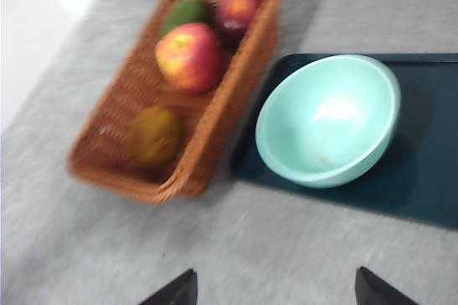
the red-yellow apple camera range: 0.418 m
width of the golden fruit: 0.065 m
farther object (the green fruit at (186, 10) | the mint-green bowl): the green fruit
